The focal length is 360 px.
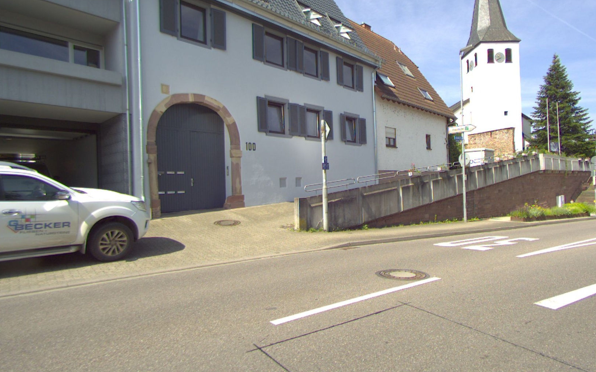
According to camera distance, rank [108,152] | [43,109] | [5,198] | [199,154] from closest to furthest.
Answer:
[5,198] → [43,109] → [108,152] → [199,154]

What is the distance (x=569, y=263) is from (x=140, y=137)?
37.5 feet

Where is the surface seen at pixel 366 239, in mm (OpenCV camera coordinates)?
(1871, 1409, 9707)

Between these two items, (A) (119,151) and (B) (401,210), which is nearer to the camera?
(A) (119,151)

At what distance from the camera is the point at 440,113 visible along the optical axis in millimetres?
26099

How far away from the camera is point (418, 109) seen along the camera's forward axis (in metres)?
24.4

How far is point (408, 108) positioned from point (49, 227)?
21247mm

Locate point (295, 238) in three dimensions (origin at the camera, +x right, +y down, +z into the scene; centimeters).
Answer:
(-6, 131, 946)

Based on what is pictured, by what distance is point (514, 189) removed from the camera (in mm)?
24370

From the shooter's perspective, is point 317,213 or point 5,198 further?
point 317,213

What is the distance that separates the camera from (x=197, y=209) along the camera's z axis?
12959 millimetres

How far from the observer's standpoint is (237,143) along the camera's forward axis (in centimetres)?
1384

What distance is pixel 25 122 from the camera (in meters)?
11.3

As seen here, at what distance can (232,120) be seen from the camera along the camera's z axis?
1371 cm

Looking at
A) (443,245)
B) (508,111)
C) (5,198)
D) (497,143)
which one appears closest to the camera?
(5,198)

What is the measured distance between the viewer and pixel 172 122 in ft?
41.7

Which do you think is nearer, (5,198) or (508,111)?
(5,198)

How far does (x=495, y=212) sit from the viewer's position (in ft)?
71.2

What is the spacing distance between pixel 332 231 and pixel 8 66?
362 inches

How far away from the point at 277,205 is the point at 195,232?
4793mm

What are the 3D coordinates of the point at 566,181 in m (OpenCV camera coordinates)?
(27.33, -0.39, 35.00)

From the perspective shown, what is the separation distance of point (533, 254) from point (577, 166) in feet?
126

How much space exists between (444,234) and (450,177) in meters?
6.82
